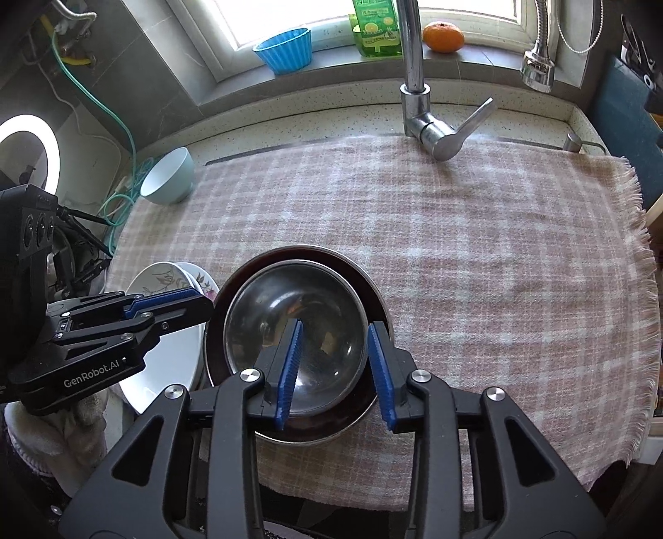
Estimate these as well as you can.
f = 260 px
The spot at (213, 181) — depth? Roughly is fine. About 37 centimeters
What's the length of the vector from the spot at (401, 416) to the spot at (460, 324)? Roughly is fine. About 17 centimeters
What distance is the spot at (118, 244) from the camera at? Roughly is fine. About 39 centimeters
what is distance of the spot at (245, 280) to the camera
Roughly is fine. About 19 centimeters
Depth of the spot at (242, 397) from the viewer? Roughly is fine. About 7 centimeters
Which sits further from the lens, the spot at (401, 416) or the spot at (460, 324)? The spot at (460, 324)
